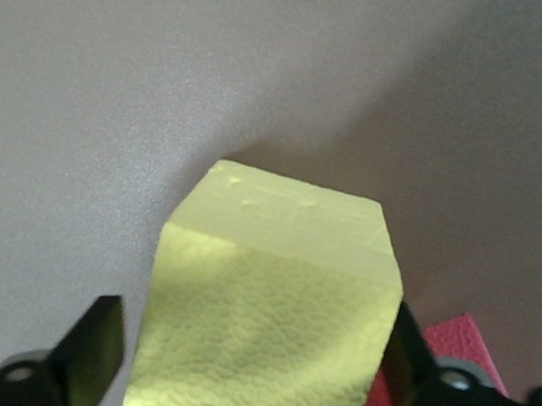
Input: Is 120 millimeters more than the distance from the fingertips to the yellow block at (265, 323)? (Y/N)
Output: Y
